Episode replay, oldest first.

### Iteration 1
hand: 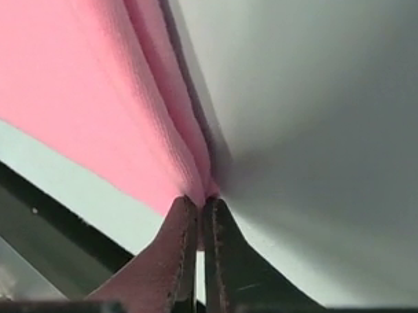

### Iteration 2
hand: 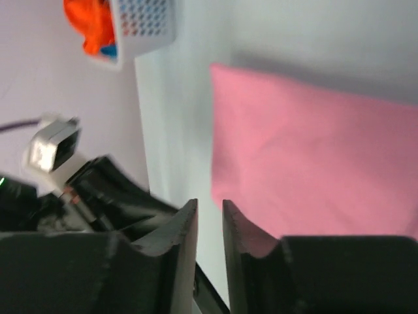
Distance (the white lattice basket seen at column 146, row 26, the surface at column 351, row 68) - 32.0 centimeters

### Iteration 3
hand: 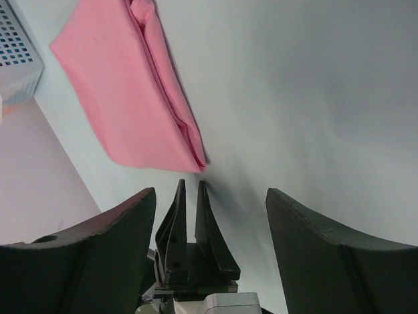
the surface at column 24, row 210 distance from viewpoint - 79.9 centimeters
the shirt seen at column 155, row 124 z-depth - 29.6 centimeters
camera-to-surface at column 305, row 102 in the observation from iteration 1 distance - 12.2 centimeters
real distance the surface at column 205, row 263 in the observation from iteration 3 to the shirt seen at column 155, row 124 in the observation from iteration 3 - 15.9 centimeters
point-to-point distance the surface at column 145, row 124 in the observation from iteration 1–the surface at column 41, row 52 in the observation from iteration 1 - 6.4 centimeters
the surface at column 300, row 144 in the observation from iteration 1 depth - 13.2 centimeters
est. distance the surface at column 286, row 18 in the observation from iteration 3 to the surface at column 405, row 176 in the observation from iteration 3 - 12.4 centimeters
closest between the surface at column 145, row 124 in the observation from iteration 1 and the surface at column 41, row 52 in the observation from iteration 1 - The surface at column 145, row 124 in the observation from iteration 1
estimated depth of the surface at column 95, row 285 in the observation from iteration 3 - 7.3 centimeters
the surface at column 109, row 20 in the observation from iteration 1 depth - 15.7 centimeters
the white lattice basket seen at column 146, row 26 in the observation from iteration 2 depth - 39.0 centimeters
